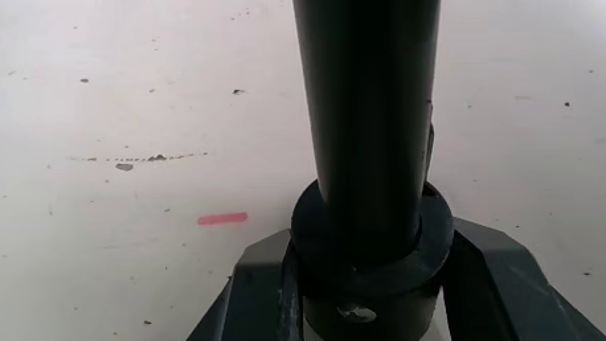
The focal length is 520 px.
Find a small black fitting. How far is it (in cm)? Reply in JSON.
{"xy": [373, 309], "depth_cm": 8.1}
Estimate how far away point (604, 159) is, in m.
0.13
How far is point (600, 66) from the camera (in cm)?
15.7
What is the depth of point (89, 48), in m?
0.16
